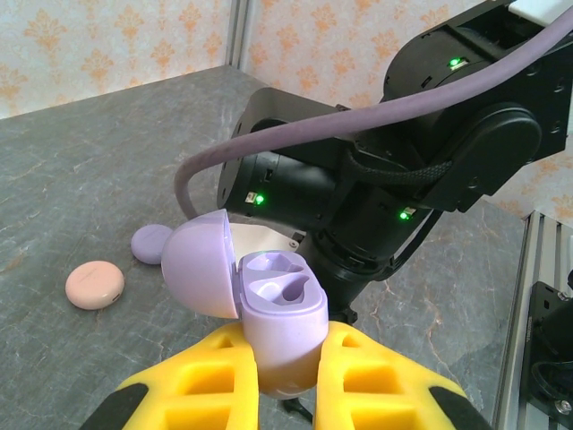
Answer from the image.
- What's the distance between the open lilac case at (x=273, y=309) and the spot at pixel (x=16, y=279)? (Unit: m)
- 0.358 meters
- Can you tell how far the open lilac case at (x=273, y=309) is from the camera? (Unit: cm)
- 7.6 centimeters
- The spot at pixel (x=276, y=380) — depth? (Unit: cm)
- 7.7 centimeters
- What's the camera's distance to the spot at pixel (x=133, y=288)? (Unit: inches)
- 13.8 inches
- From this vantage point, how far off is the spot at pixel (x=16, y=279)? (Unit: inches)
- 13.0 inches
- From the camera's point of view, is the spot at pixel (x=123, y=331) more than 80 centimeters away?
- no
